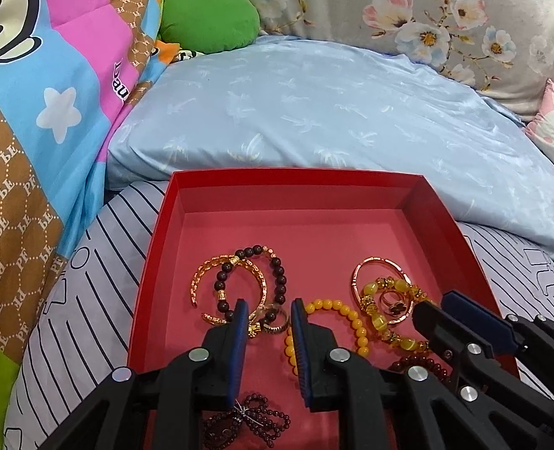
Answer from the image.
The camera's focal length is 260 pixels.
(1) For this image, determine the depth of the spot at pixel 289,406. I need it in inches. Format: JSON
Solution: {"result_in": 5.2}
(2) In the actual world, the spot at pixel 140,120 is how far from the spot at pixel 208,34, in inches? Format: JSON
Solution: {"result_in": 20.0}
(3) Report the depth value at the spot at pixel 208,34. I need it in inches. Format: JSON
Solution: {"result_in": 23.1}
